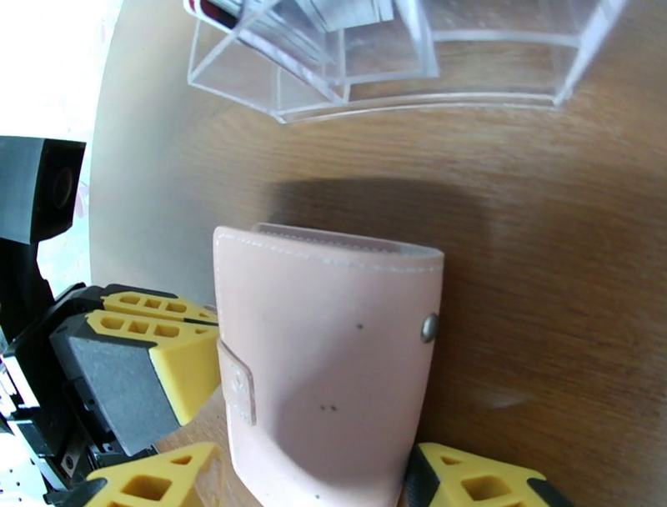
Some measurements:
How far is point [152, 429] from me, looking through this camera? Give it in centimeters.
11.3 centimeters, roughly.

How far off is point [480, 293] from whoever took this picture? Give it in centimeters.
About 7.8 centimeters.

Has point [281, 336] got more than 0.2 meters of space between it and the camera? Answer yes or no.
No

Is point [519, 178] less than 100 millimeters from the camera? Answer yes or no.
Yes

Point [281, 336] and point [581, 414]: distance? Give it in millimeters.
That's roughly 76 millimeters.

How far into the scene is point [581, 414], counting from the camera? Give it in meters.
0.061 meters.

